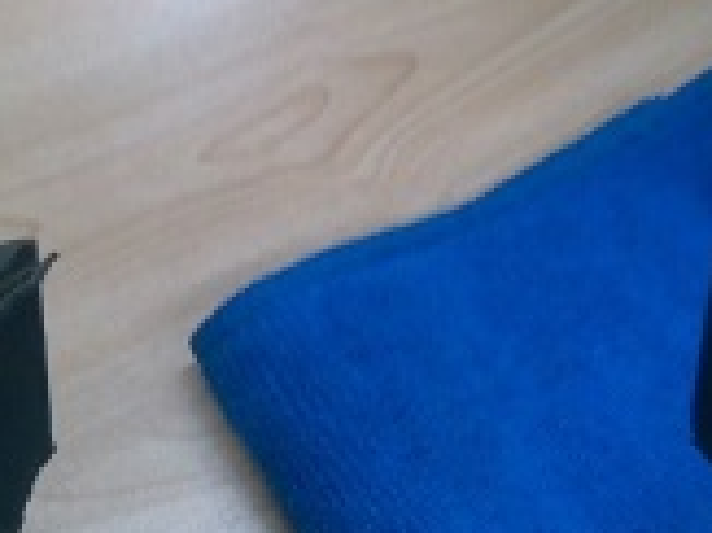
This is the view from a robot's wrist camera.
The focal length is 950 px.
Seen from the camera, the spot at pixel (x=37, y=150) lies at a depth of 19.3 cm.
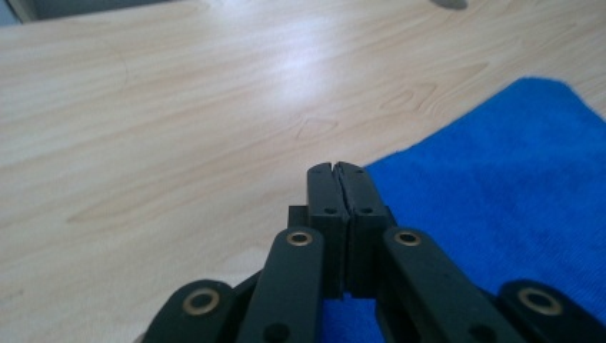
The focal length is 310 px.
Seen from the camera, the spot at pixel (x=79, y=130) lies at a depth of 17.7 cm.
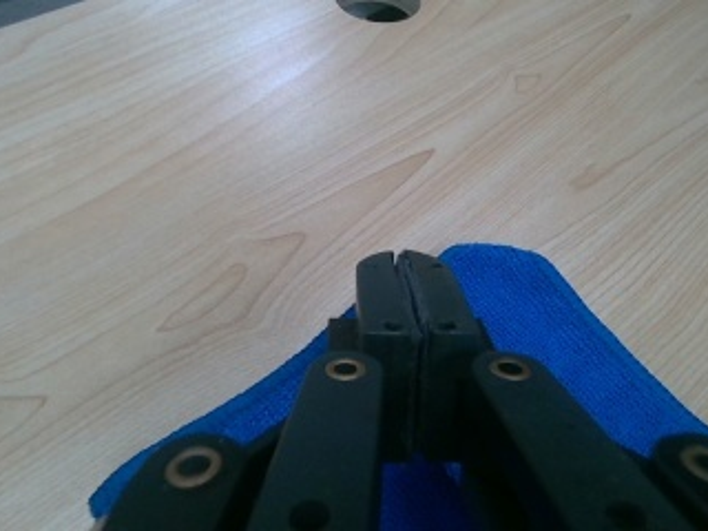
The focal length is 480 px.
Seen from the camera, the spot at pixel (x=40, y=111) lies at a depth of 20.6 cm.
